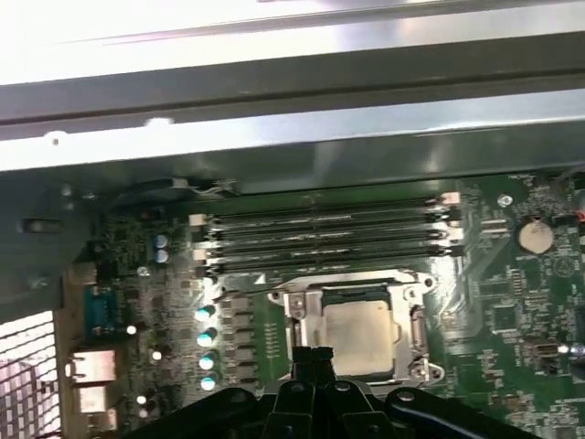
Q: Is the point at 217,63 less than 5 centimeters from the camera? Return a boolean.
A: False
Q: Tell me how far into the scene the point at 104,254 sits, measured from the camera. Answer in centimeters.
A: Roughly 22 centimeters.
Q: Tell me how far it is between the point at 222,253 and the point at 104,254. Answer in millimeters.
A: Roughly 74 millimeters.
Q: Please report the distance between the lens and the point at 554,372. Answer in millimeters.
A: Roughly 217 millimeters.
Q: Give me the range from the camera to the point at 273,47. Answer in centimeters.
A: Roughly 8 centimeters.
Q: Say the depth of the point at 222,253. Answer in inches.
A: Roughly 9 inches.
